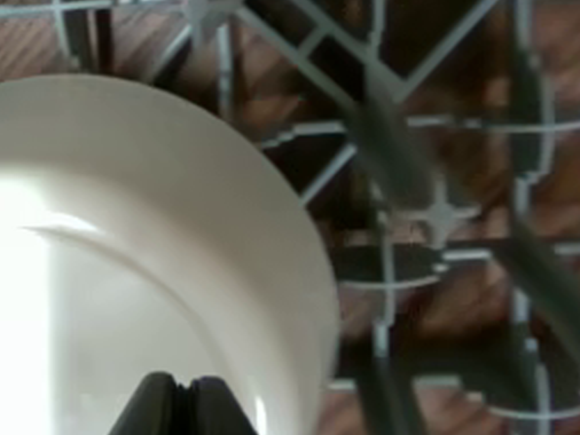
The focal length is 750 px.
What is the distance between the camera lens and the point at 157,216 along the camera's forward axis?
123mm

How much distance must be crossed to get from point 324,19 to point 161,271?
0.317 ft

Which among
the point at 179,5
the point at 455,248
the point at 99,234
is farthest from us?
the point at 455,248

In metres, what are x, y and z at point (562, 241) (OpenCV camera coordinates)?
(0.073, 0.006, 0.217)

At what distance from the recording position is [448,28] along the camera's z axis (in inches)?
7.83

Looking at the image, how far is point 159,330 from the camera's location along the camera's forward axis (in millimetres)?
122

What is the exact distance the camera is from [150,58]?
197mm

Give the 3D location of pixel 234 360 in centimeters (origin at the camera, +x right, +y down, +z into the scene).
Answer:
(-1.0, 2.4, 12.6)

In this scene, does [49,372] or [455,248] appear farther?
[455,248]

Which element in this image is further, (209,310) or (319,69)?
(319,69)

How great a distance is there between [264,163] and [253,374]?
49mm

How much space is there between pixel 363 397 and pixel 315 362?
0.231 feet

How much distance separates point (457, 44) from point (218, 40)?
0.06 m

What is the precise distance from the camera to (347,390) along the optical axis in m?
0.23

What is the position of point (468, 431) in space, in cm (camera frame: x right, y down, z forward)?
(5.2, 6.4, 24.1)

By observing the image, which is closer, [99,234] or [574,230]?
[99,234]

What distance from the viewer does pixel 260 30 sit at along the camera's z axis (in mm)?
192

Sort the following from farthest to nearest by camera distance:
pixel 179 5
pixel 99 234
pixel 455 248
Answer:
1. pixel 455 248
2. pixel 179 5
3. pixel 99 234

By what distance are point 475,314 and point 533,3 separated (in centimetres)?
8.9

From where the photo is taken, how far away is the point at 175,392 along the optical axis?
0.298ft

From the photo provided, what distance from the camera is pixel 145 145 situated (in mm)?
134

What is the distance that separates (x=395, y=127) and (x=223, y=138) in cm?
3.7

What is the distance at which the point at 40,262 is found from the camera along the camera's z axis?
11.8 centimetres
